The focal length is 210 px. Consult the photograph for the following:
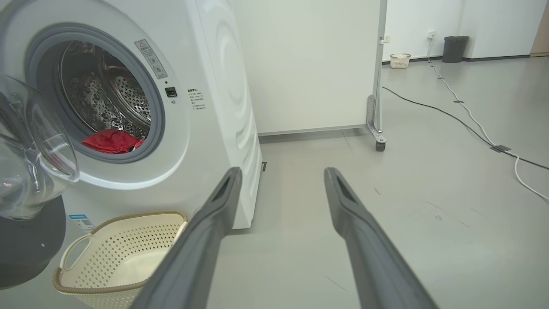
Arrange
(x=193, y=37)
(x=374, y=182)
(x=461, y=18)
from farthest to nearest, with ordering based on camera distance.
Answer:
1. (x=461, y=18)
2. (x=374, y=182)
3. (x=193, y=37)

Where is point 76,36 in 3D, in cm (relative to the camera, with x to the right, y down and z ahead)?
(-37.7, -25.5, 38.7)

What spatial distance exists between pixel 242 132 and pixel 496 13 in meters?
3.204

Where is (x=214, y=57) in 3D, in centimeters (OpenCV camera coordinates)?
(-13.0, -24.9, 46.8)

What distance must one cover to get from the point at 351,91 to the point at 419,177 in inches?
19.23

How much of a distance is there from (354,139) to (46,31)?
1.178 m

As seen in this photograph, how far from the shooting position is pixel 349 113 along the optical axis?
1058 mm

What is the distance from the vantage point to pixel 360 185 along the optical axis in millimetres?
808

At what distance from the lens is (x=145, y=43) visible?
1.308 ft

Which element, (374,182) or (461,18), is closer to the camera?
(374,182)

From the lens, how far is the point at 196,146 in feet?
1.654

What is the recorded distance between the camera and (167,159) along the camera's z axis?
0.545 m

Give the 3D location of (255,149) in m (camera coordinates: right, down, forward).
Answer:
(-0.073, -0.085, 0.873)

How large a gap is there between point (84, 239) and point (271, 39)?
947 mm

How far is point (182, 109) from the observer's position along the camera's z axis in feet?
1.557

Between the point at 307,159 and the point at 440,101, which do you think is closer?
the point at 307,159

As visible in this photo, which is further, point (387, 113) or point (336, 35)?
point (387, 113)

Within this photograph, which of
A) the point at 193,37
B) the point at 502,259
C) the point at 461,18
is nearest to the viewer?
the point at 193,37

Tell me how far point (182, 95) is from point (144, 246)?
48.5cm

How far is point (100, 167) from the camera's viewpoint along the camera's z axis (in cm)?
56.7

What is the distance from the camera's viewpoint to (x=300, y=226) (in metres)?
0.673

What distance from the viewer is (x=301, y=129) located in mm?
1113

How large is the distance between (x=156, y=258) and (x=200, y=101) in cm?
49.9
